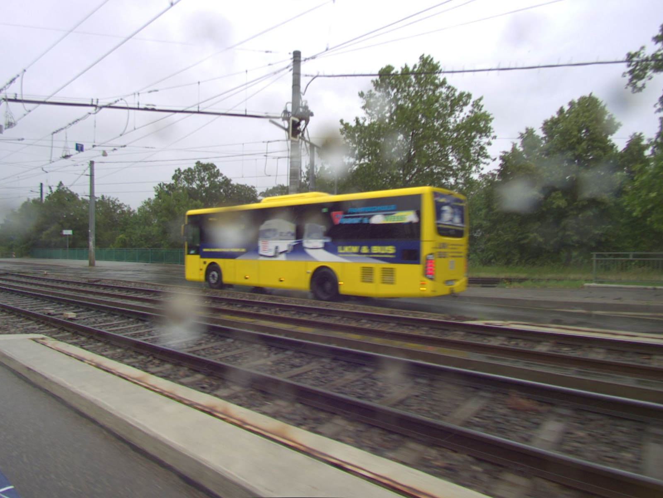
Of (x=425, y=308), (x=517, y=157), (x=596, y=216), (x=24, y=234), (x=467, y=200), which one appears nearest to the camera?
(x=467, y=200)

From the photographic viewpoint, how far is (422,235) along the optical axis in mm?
10230

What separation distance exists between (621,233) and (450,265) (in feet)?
82.6

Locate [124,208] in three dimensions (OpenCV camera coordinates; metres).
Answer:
(-37.90, -7.31, 73.13)

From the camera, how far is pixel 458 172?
3097 cm

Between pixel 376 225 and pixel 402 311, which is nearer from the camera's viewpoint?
pixel 402 311

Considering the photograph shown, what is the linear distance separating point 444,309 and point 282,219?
18.1 feet

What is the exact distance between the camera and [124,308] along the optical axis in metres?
10.2

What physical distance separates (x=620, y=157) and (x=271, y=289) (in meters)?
25.9

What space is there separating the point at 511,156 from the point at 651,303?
20953 mm

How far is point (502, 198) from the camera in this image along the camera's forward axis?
11.1 m

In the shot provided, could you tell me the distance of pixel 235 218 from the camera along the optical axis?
14.5 metres

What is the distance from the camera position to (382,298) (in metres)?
10.9

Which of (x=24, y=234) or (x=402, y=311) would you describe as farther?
(x=24, y=234)

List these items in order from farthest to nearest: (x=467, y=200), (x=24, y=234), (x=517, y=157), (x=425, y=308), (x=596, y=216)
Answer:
(x=24, y=234)
(x=517, y=157)
(x=596, y=216)
(x=425, y=308)
(x=467, y=200)

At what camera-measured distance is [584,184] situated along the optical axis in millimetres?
28886

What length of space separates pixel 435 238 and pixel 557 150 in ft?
76.7

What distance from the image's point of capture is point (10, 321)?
8.81 meters

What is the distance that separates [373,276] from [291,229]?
126 inches

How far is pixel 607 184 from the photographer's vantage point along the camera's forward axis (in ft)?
91.7

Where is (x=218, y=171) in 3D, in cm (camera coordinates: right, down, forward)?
(-1765, -1179, 6319)

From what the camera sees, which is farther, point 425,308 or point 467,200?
point 425,308

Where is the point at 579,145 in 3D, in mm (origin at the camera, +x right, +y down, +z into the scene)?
(16178, -6550, 28460)
